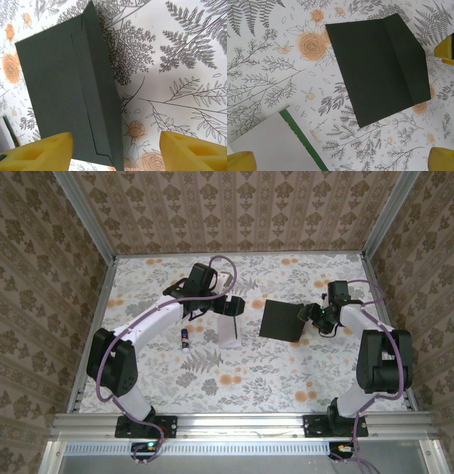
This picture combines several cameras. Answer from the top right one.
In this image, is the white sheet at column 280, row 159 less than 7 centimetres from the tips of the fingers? No.
